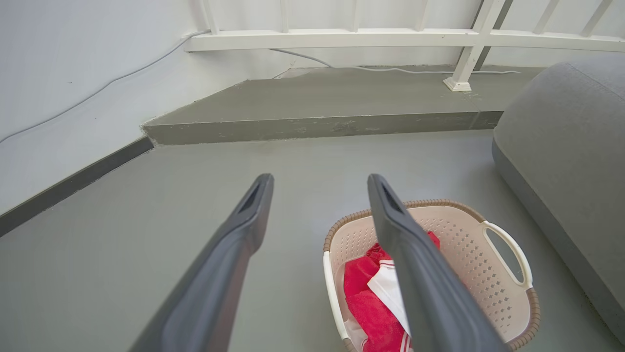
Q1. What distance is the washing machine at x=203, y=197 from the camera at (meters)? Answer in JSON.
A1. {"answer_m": null}

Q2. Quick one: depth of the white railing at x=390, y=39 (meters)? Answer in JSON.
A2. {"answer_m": 0.67}

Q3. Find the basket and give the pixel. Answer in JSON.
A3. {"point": [469, 239]}

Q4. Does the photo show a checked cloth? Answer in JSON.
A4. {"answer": false}

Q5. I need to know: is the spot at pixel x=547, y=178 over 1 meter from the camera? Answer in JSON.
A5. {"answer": false}

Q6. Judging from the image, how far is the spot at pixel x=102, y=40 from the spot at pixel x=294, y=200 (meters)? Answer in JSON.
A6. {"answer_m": 0.56}

